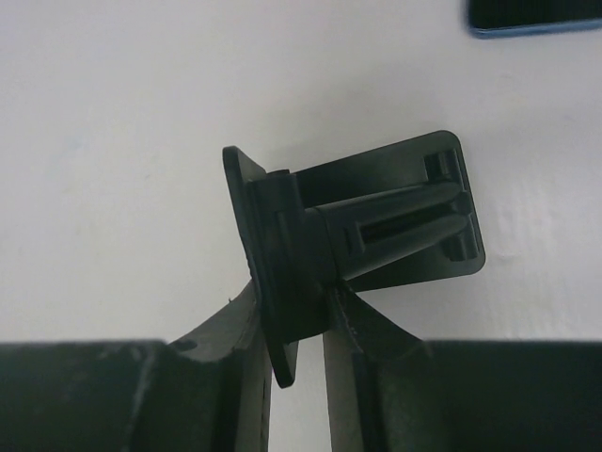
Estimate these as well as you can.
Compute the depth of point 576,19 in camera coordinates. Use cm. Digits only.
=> 17
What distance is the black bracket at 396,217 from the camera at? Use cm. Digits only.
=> 13
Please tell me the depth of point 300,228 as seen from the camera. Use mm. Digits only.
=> 102
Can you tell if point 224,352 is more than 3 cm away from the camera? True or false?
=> true
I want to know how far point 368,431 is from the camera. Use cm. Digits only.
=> 6
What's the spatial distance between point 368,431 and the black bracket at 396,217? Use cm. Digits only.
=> 8
